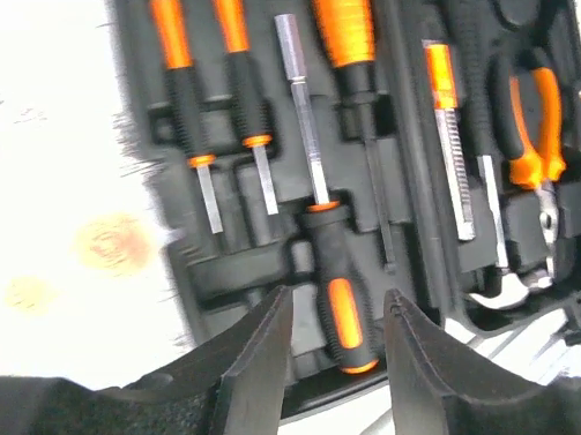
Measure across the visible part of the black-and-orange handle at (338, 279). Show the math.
Actual span ≈ 9.7 cm
Edge pixels: (322, 204), (359, 372)
Apparent span = √((359 - 322)² + (372 - 204)²) = 172 px
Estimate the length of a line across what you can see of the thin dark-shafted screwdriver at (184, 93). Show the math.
Actual span ≈ 1.3 cm
Edge pixels: (170, 97), (198, 91)
Apparent span = √((198 - 170)² + (97 - 91)²) = 29 px
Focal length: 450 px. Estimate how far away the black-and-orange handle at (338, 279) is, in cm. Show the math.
Depth = focal length × actual span / apparent span = 450 × 9.7 / 172 = 25.4 cm
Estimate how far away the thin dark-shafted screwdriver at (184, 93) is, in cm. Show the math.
Depth = focal length × actual span / apparent span = 450 × 1.3 / 29 = 20.2 cm
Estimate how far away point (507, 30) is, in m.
0.308
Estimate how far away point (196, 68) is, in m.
0.216
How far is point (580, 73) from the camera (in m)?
0.313
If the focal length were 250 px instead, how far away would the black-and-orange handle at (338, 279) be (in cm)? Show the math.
Depth = focal length × actual span / apparent span = 250 × 9.7 / 172 = 14.1 cm
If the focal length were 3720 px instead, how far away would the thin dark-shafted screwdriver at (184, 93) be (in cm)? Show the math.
Depth = focal length × actual span / apparent span = 3720 × 1.3 / 29 = 166.8 cm
